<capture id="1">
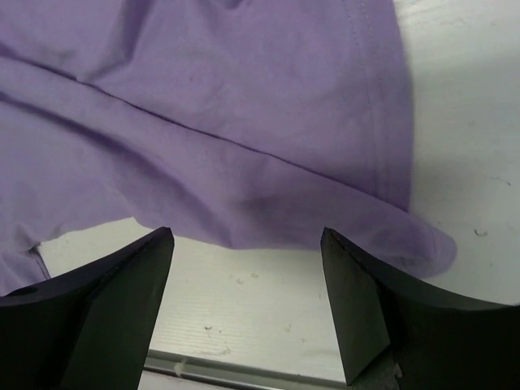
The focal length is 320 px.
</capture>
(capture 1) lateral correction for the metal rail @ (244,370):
0.9 centimetres left
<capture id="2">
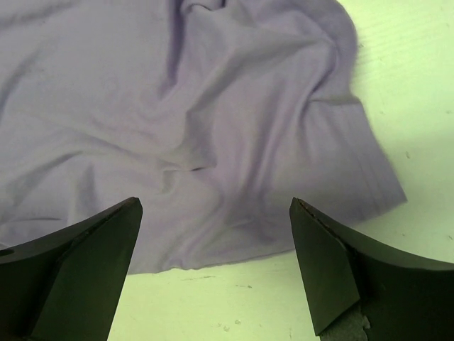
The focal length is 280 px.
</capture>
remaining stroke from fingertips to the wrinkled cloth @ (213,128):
9.7 centimetres
